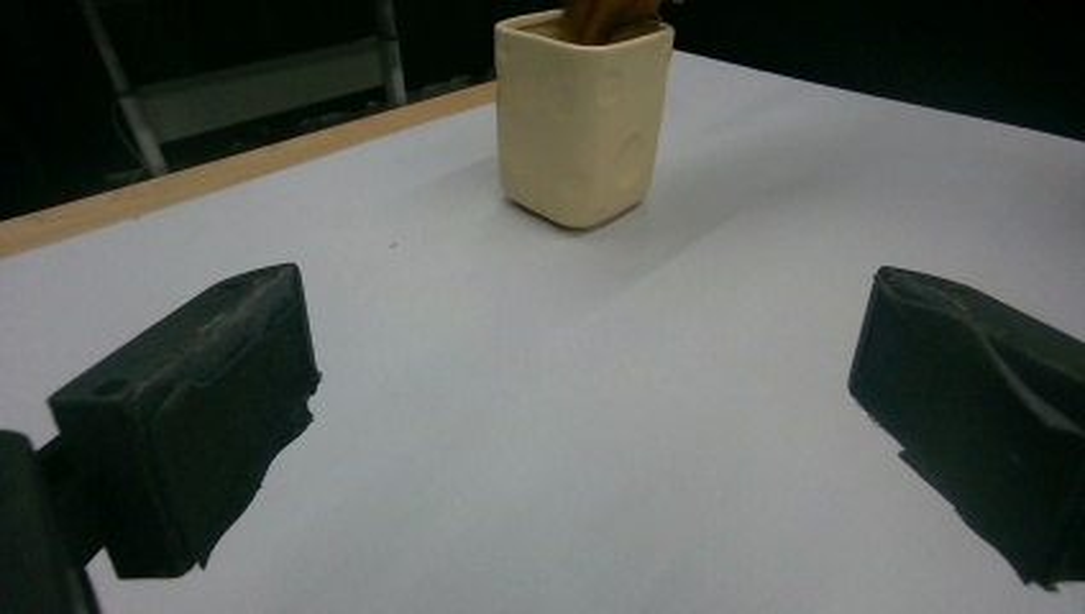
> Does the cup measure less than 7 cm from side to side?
No
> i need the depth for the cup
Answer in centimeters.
29.7 cm
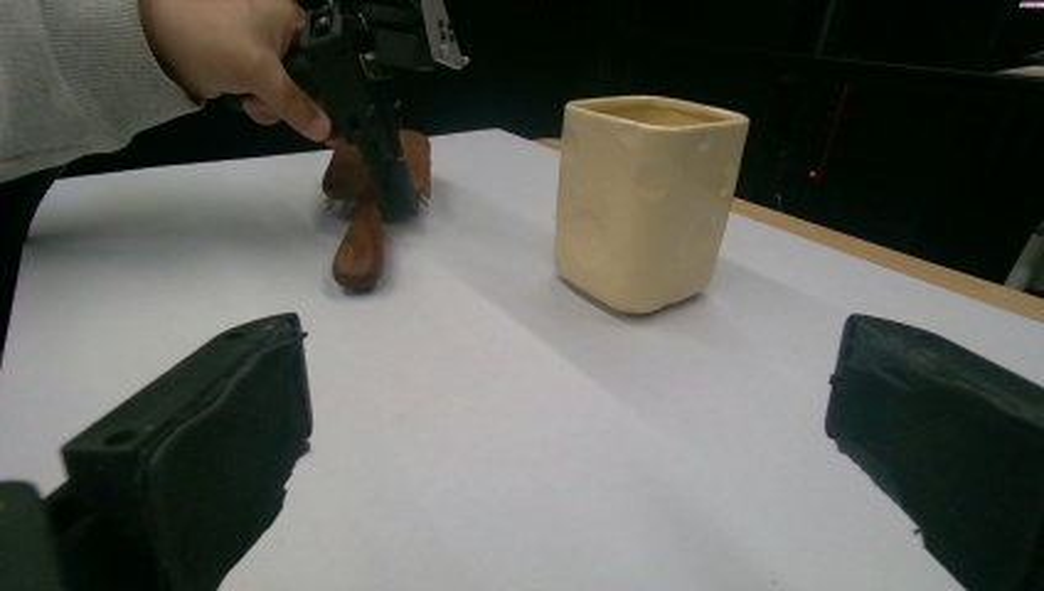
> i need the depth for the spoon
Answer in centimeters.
33.4 cm
